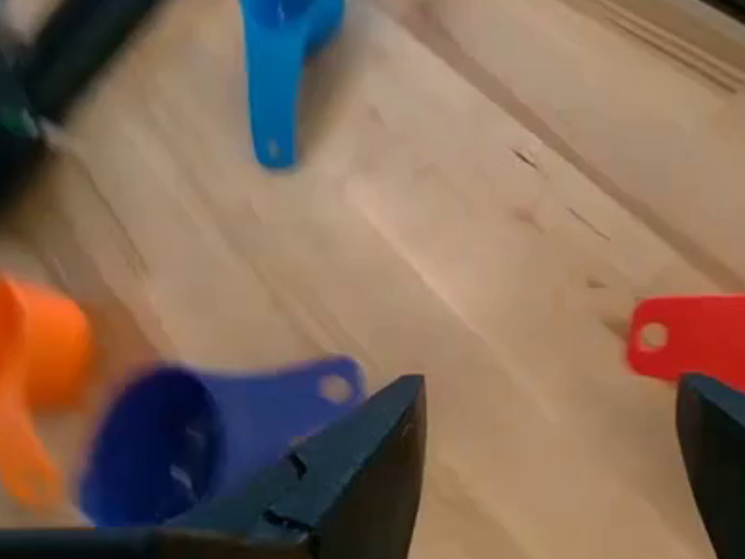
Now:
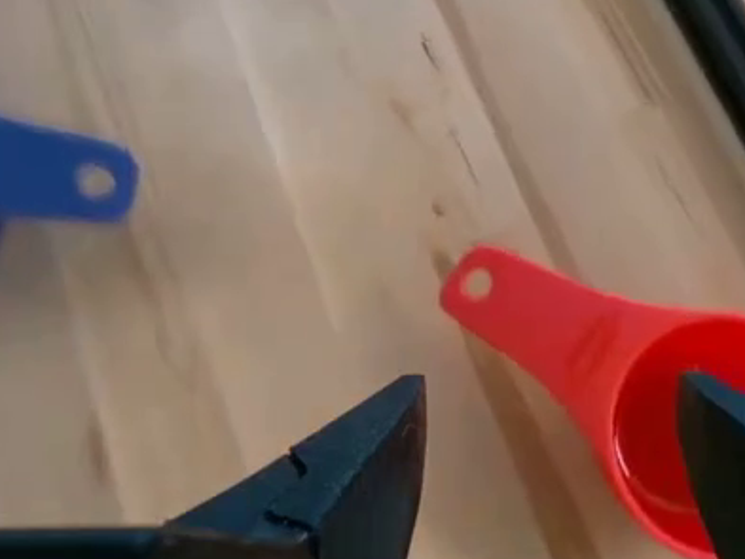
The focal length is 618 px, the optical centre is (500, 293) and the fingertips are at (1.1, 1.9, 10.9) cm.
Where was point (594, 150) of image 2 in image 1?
[702, 163]
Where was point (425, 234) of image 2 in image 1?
[591, 308]
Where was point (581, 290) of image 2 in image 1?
out of view
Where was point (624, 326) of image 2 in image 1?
out of view
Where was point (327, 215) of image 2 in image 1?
[508, 331]
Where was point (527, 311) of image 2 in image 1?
[707, 340]
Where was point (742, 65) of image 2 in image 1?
out of view
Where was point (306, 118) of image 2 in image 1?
[456, 260]
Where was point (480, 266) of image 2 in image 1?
[647, 321]
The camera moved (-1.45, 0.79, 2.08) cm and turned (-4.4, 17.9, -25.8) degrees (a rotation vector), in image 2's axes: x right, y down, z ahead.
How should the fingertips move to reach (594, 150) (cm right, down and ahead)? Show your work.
Match in image 1: (702, 163)
Lens distortion: small
With the camera's turn undone = (702, 163) rotated by (4.4, -17.9, 25.8) degrees = (554, 179)
Shift in x = 554 - 594 = -40 px
Pixels from centre = 554 - 500 = 54 px
Depth = (focal length * move right - pixels from centre * move ahead) / shift = (618 * (-1.45) - 54 * 2.08) / (-40) = (-896.1 - 112.32) / (-40) = -1008.42 / (-40) = 25.2 cm
Right of the camera = (x - centre x) * depth / focal length = (594 - 500) * 25.2 / 618 = 3.8 cm
Down from the camera = (y - centre y) * depth / focal length = (150 - 293) * 25.2 / 618 = -5.8 cm
Offset = (right, down, depth) - fingertips = (3.8, -5.8, 25.2) - (1.1, 1.9, 10.9) = (2.7, -7.7, 14.3) cm
If I closed now, would that point be between the fingertips? no
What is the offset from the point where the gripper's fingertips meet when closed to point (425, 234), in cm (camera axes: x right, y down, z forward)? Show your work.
Match in image 1: (591, 308)
Lens distortion: small
With the camera's turn undone = (591, 308) rotated by (4.4, -17.9, 25.8) degrees = (398, 257)
Shift in x = 398 - 425 = -27 px
Pixels from centre = 398 - 500 = -102 px
Depth = (focal length * move right - pixels from centre * move ahead) / shift = (618 * (-1.45) - (-102) * 2.08) / (-27) = (-896.1 - (-212.16)) / (-27) = -683.94 / (-27) = 25.3 cm
Right of the camera = (x - centre x) * depth / focal length = (425 - 500) * 25.3 / 618 = -3.1 cm
Down from the camera = (y - centre y) * depth / focal length = (234 - 293) * 25.3 / 618 = -2.4 cm
Offset = (right, down, depth) - fingertips = (-3.1, -2.4, 25.3) - (1.1, 1.9, 10.9) = (-4.2, -4.3, 14.4) cm
If I closed now, would that point be between the fingertips? no
